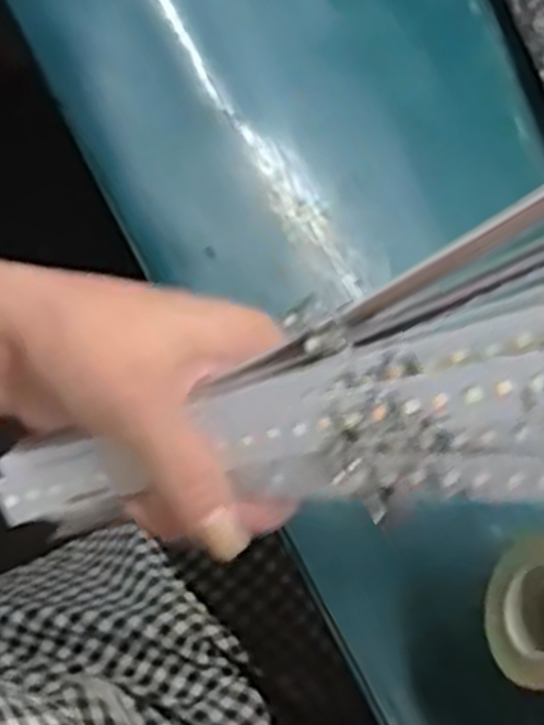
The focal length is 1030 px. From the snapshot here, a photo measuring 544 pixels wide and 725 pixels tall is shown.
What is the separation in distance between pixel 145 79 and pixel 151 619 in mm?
260

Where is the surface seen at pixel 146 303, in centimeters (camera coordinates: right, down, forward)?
(-4.0, -1.9, 34.3)

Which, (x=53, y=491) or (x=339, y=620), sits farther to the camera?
(x=339, y=620)

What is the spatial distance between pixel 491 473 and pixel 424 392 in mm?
32

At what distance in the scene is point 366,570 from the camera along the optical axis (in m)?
0.48

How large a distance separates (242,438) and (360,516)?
17.0 cm

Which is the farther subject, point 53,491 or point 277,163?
point 277,163

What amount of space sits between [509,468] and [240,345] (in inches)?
4.00

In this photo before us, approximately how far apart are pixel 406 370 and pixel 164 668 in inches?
10.88

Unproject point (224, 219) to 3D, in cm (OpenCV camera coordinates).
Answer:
(-2.1, -6.4, 48.2)

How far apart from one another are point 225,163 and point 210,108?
0.099ft

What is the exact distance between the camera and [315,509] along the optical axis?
483 millimetres

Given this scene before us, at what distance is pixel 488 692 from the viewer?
17.77 inches

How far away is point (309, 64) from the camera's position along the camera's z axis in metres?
0.52

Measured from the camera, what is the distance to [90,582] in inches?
21.45

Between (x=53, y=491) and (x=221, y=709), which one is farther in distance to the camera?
(x=221, y=709)

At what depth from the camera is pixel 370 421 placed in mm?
300

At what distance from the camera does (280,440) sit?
1.050 ft

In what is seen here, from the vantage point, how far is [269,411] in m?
0.32

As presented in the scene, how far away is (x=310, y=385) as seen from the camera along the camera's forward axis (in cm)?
31.4

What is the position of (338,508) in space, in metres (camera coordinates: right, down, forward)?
(0.032, 0.070, 0.483)
